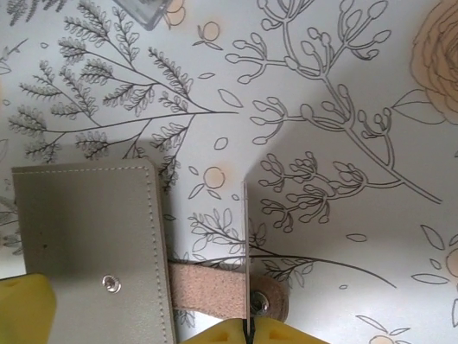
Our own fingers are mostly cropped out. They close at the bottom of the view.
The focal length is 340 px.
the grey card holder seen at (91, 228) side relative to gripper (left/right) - Left
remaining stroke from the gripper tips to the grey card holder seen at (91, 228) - 5.8 centimetres
